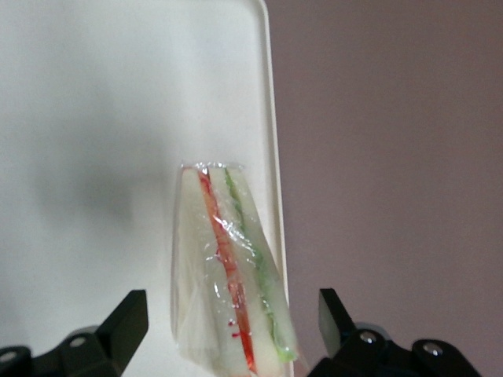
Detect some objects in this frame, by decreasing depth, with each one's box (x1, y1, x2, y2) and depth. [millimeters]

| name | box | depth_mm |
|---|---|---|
| white tray | [0, 0, 286, 377] | 225 |
| plastic wrapped sandwich | [171, 164, 298, 377] | 189 |

